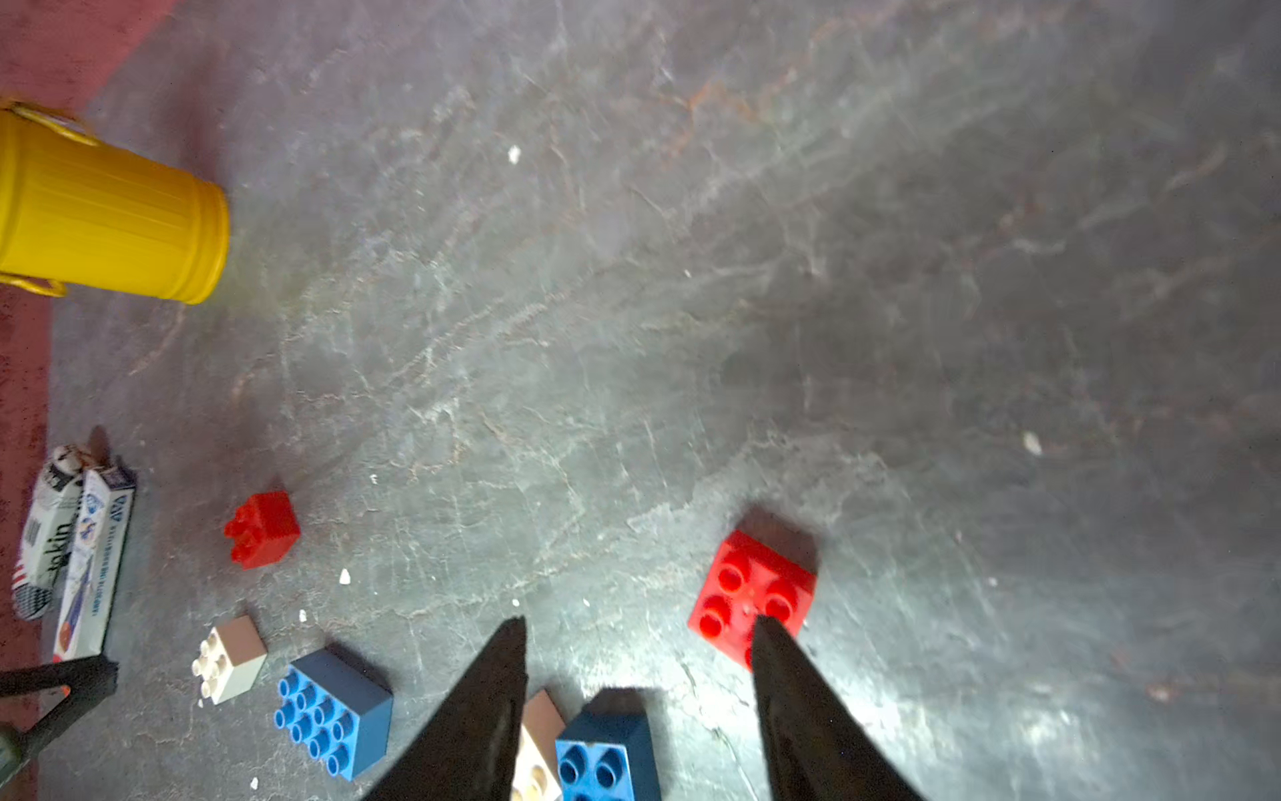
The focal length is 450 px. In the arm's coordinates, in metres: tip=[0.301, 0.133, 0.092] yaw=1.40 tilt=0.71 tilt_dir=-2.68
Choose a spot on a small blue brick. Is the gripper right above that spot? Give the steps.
Small blue brick: at (335, 710)
Going straight down, the gripper lands at: (719, 572)
Gap right in the image ≈ -0.203 m
Gap up in the image ≈ -0.092 m
Image right, in the arm's axes = (cos(yaw), sin(yaw)) = (cos(1.40), sin(1.40)) = (0.170, 0.985)
Image up, in the arm's axes = (-sin(yaw), cos(yaw)) = (-0.985, 0.170)
Move = gap right × image right + gap up × image up = -0.203 × (0.170, 0.985) + (-0.092) × (-0.985, 0.170) = (0.056, -0.216) m
New position = tip + move = (0.301, 0.133) + (0.056, -0.216) = (0.357, -0.083) m
Length of the move = √(0.056² + (-0.216)²) = 0.223 m
Lined up (within 0.02 m)? 0.223 ≥ 0.02, so no
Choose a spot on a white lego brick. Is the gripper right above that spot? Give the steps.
White lego brick: at (233, 652)
Going straight down, the gripper lands at: (719, 572)
Gap right in the image ≈ -0.313 m
Gap up in the image ≈ -0.087 m
Image right, in the arm's axes = (cos(yaw), sin(yaw)) = (cos(1.40), sin(1.40)) = (0.170, 0.985)
Image up, in the arm's axes = (-sin(yaw), cos(yaw)) = (-0.985, 0.170)
Move = gap right × image right + gap up × image up = -0.313 × (0.170, 0.985) + (-0.087) × (-0.985, 0.170) = (0.032, -0.323) m
New position = tip + move = (0.301, 0.133) + (0.032, -0.323) = (0.333, -0.190) m
Length of the move = √(0.032² + (-0.323)²) = 0.325 m
Lined up (within 0.02 m)? 0.325 ≥ 0.02, so no
